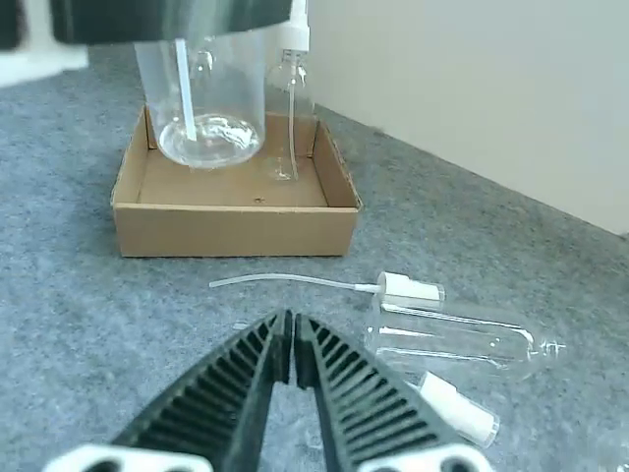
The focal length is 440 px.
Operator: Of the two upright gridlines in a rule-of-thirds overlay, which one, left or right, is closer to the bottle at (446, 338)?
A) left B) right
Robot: B
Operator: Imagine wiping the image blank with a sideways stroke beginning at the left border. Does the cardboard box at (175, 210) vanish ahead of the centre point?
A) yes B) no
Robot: A
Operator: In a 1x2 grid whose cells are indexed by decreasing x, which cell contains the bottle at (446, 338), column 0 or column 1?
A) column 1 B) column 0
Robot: B
